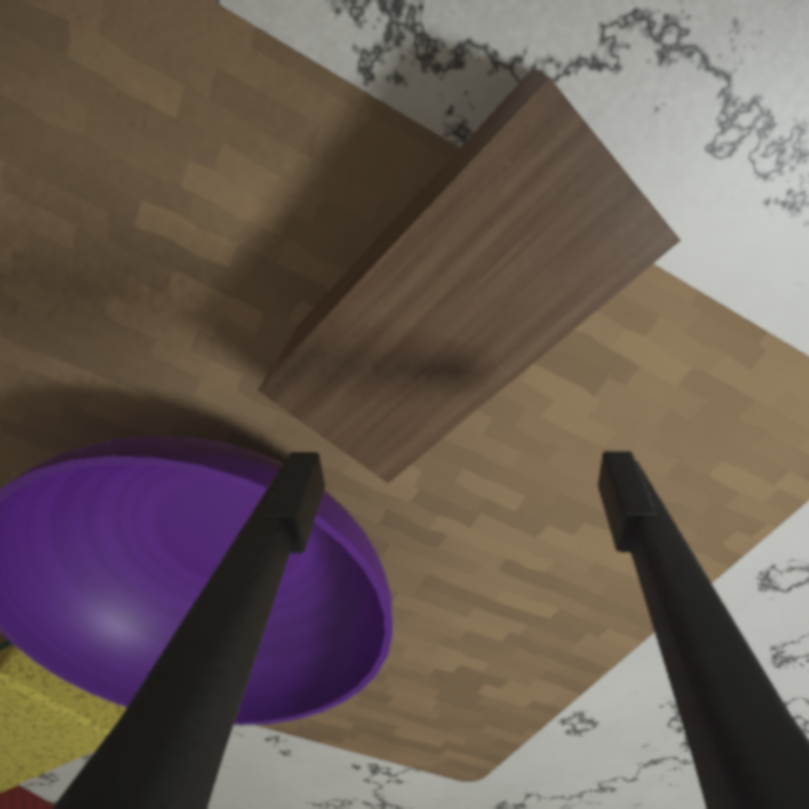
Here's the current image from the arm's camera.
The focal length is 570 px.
Input: Distance, please: fingertips to the sponge at column 12, row 720.
Output: About 12.4 inches.
Input: Need depth of point column 100, row 292 from the camera.
Output: About 7.5 inches.
Input: need to line the fingers up with the bowl at column 149, row 557, which way, left or right?
Output: Left.
